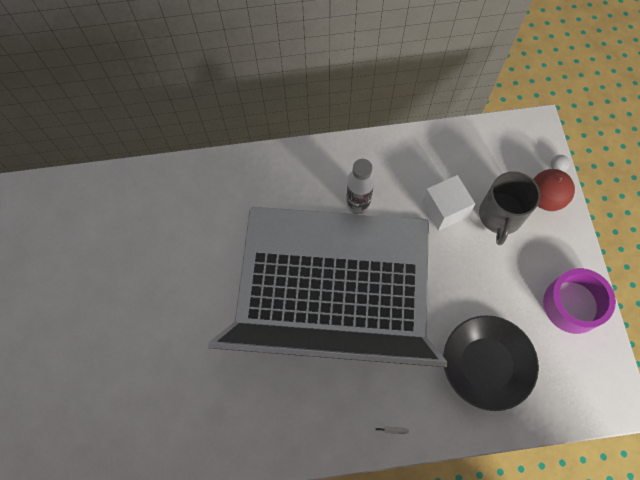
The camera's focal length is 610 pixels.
What's the minimum gripper opening that fits around the plate near x=491, y=363 (inches)? Leave out the unit. -> 5.7
Is the width of the cube near x=448, y=202 above 1.4 inches? -> Yes
Compute the depth of the roll of tape near x=596, y=290 in camera coordinates. (in inches) Leave out the unit. -> 38.3
